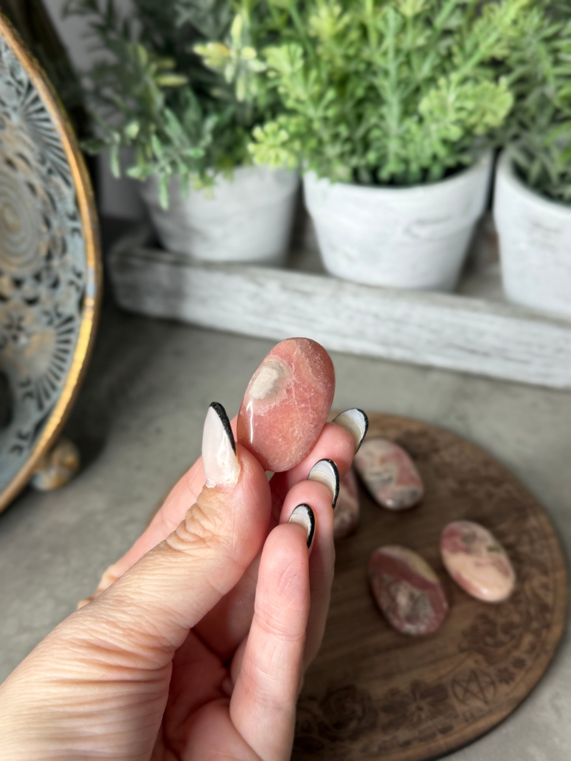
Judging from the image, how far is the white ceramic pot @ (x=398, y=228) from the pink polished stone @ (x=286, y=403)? 21.1 cm
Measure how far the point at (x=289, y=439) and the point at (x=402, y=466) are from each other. 14.2 cm
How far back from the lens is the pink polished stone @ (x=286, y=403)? 32.3 cm
